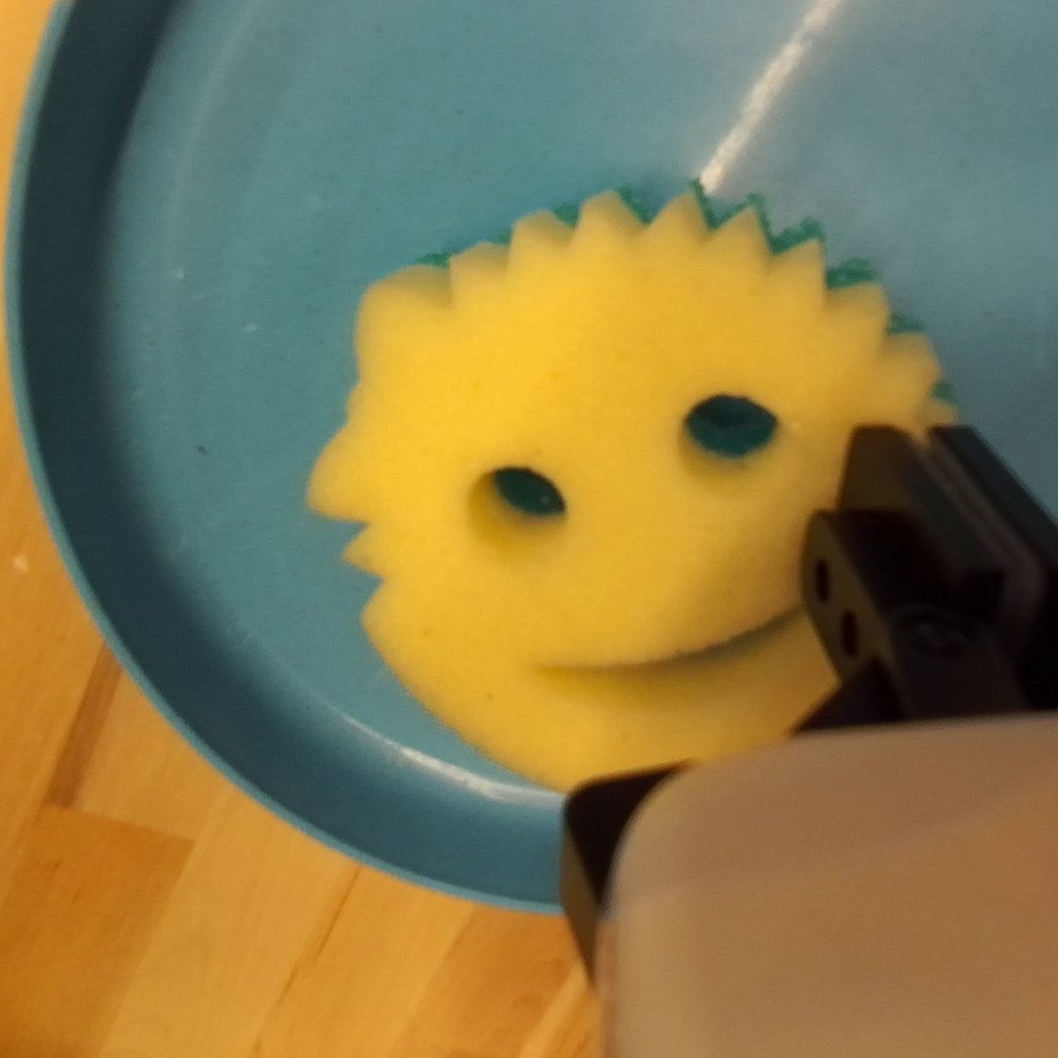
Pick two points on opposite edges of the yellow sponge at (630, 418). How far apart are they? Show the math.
Physical size ≈ 9.3 cm
Endpoints: (483, 751), (718, 222)
Apparent size = √((718 − 483)² + (751 − 222)²) = 579 px
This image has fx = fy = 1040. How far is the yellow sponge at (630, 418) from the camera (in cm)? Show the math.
Depth = focal length × physical size ÷ apparent size = 1040 × 9.3 ÷ 579 = 16.7 cm
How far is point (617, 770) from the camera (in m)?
0.175
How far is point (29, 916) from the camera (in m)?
0.243
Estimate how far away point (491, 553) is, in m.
0.165
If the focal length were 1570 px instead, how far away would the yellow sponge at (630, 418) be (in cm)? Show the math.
Depth = focal length × physical size ÷ apparent size = 1570 × 9.3 ÷ 579 = 25.2 cm
